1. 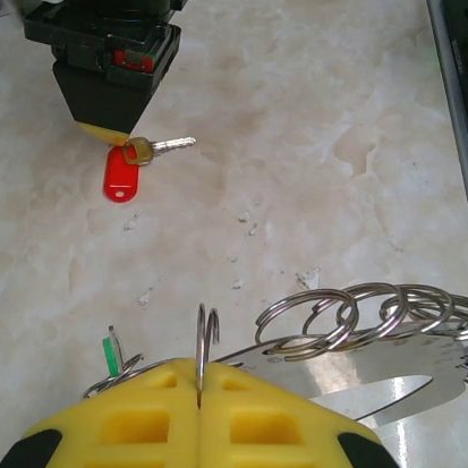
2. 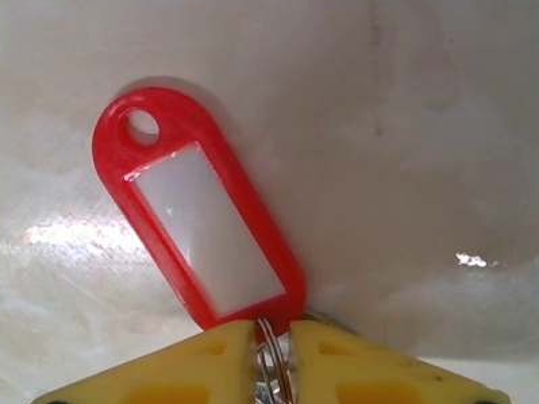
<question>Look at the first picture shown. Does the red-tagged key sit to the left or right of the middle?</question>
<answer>left</answer>
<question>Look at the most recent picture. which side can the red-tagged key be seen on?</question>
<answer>left</answer>
